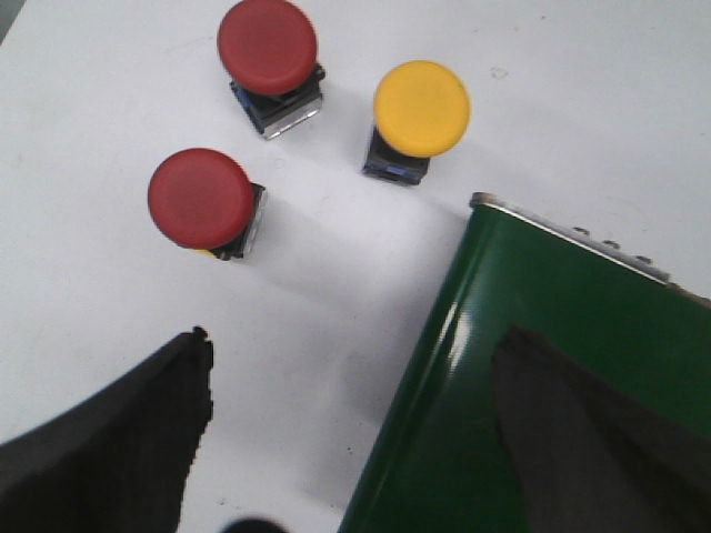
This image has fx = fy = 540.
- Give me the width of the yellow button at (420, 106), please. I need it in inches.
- 1.5 inches
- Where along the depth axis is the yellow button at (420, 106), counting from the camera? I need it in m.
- 0.212 meters
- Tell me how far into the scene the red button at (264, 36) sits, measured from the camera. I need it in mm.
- 210 millimeters
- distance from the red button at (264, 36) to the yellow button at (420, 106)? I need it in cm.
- 6.5 centimeters
